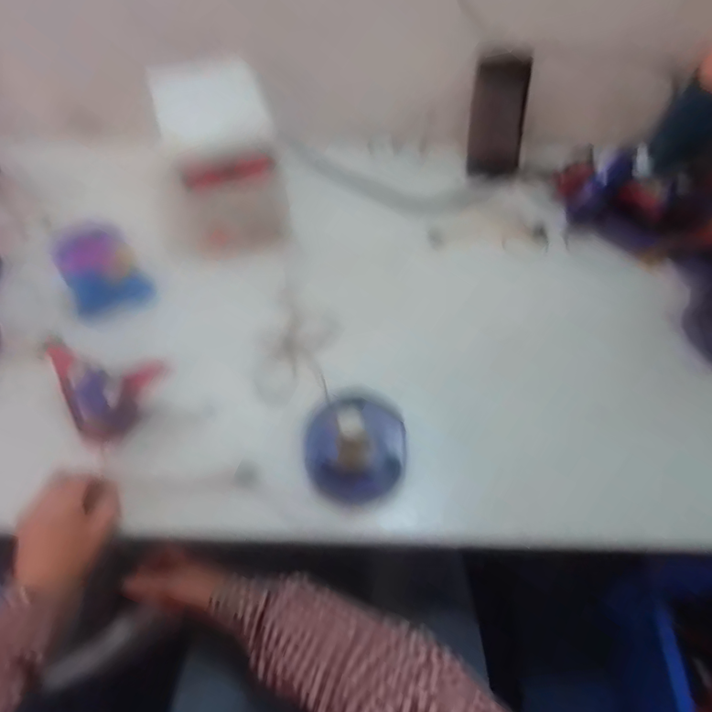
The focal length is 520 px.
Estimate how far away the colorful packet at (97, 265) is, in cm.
65.8
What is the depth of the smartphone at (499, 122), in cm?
73.0
